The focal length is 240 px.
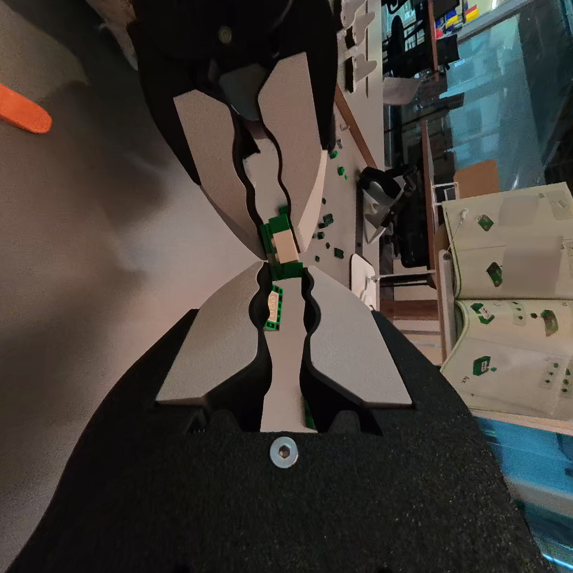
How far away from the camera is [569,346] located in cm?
36.9

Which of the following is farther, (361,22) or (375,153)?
(375,153)

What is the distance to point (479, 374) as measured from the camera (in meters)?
0.40

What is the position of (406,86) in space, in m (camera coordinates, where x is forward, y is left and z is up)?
(2.677, -1.331, 2.225)

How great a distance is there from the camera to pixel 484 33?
12.954ft

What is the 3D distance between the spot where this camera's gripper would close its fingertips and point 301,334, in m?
0.20

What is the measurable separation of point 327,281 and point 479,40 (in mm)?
6463

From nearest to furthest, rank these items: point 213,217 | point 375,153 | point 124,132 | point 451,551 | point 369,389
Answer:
point 451,551, point 369,389, point 124,132, point 213,217, point 375,153

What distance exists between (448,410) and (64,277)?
18.6 centimetres

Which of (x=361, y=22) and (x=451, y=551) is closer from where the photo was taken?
(x=451, y=551)

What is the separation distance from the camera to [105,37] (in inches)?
6.28

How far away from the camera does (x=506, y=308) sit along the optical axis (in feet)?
1.24

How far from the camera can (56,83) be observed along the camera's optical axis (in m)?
0.14

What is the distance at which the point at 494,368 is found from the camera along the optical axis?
1.295 feet

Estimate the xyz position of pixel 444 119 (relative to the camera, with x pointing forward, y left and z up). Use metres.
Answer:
(4.159, -2.729, 2.889)

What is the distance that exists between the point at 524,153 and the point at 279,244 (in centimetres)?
509.3

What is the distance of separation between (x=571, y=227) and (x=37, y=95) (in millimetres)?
627

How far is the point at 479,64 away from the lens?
3.95 metres

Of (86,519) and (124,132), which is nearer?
(86,519)

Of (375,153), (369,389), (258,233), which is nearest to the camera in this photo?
(369,389)

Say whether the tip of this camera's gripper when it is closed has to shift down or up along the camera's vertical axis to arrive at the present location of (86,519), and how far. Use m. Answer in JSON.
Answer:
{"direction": "down", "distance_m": 0.049}

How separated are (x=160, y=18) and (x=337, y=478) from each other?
0.18 meters

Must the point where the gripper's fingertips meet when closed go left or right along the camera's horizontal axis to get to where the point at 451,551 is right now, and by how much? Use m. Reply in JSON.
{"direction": "right", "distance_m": 0.026}

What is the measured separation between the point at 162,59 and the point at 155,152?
81 mm

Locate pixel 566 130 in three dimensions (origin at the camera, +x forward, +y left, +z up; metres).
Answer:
(3.196, -3.719, 2.077)

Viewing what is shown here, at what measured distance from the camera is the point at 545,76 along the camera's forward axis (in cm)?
340.9

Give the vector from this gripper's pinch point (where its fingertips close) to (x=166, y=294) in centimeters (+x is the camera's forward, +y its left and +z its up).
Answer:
(3.8, 9.1, -1.5)
